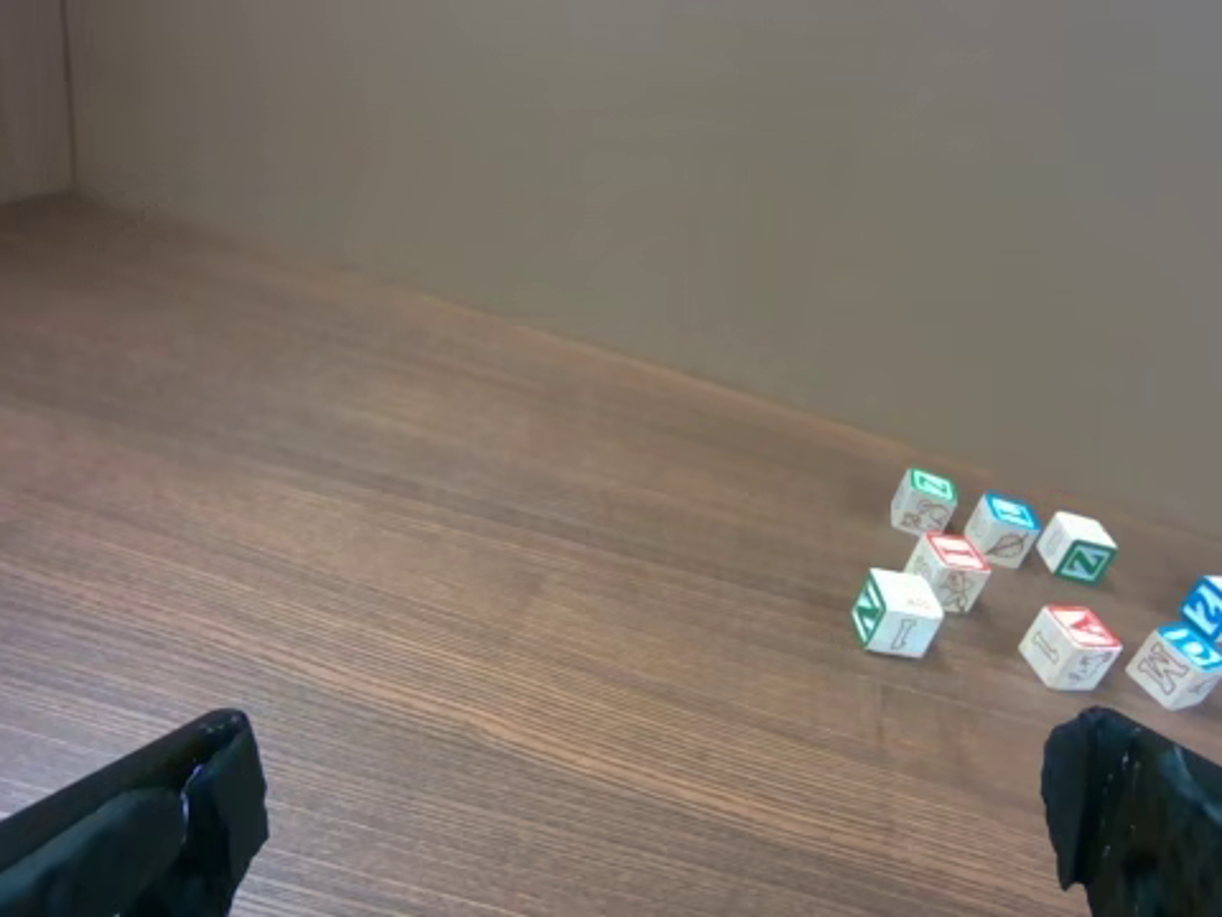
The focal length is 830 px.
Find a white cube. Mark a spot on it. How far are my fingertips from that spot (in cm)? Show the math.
Where the fingertips would meet: pixel (662, 753), depth ~ 9.5 cm
White cube: pixel (1070, 648), depth ~ 40.6 cm
Ahead = object depth - fingertip depth = 40.6 - 9.5 = 31.1 cm
Right of the fingertips ~ 19.8 cm
Down from the fingertips ~ 5.9 cm
Distance = sqrt(ahead**2 + right**2 + down**2) = sqrt(31.1**2 + 19.8**2 + 5.9**2) = 37.3 cm
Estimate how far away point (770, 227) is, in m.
0.579
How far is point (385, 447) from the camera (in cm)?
43.9
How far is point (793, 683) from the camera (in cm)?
36.5
